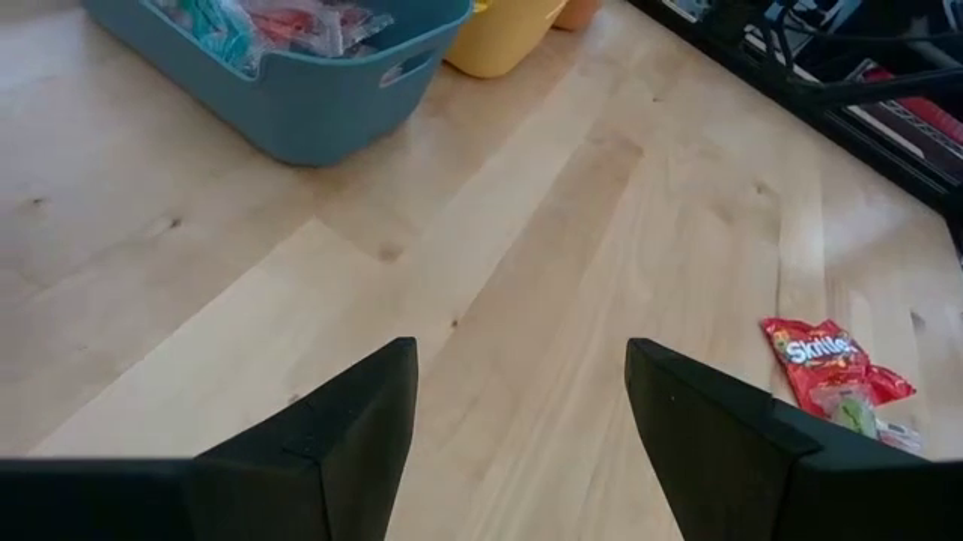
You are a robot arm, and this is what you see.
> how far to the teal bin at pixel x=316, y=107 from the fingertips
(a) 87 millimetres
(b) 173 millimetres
b
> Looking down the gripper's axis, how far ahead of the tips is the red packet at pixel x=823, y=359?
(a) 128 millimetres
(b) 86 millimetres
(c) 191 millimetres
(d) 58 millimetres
c
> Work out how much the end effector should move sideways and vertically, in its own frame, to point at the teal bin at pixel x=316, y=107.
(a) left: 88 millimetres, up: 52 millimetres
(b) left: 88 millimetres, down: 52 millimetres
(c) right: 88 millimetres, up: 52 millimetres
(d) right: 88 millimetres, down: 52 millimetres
a
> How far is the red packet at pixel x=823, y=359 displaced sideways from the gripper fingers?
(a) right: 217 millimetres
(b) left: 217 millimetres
a
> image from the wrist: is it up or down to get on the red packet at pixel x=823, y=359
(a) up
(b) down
b
